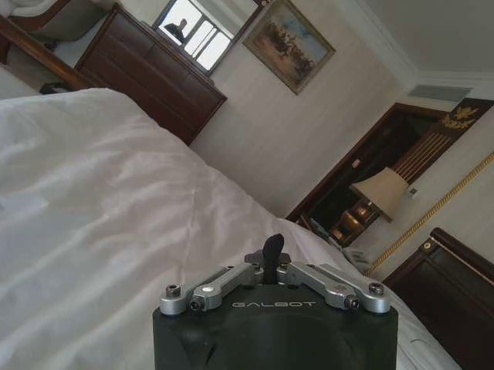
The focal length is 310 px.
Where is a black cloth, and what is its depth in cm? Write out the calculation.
Position in the image: (172, 28)
Edges: (168, 24), (184, 38)
Size in the image = √((184 − 168)² + (38 − 24)²) = 21 px
True size ≈ 18.9 cm
Depth = focal length × true size ÷ size in the image = 310 × 18.9 ÷ 21 = 279.0 cm
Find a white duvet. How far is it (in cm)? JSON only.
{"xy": [113, 213], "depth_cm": 59.3}
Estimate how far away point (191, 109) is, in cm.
274.3
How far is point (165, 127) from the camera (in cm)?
277.4
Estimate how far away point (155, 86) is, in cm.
262.6
